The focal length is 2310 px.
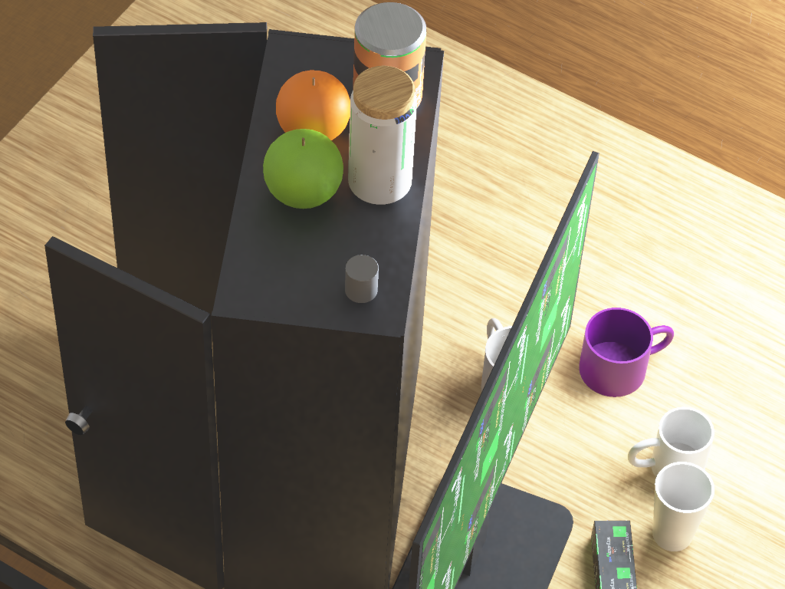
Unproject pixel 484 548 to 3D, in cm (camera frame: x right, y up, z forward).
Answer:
(11.1, -30.5, 277.8)

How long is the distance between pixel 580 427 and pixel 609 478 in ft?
0.267

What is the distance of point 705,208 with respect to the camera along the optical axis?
3110 mm

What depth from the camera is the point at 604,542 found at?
9.038 ft

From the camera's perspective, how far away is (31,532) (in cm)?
278.2

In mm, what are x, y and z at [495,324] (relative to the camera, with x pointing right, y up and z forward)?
(129, -37, 2891)

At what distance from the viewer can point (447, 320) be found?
2987 mm

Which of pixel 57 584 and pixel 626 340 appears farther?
pixel 57 584

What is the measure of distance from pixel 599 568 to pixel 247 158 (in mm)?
692

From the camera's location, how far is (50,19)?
4306 mm

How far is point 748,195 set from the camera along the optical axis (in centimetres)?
312.4

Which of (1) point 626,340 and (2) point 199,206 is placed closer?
(2) point 199,206

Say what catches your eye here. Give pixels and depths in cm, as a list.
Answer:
- cup (680, 504): 279.9 cm

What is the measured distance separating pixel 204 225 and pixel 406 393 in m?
0.377

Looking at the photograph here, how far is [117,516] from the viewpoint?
2721 mm

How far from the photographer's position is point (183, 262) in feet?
9.333

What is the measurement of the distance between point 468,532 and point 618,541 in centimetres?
29.0

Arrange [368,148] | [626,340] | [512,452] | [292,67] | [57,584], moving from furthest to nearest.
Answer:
[57,584] → [626,340] → [512,452] → [292,67] → [368,148]
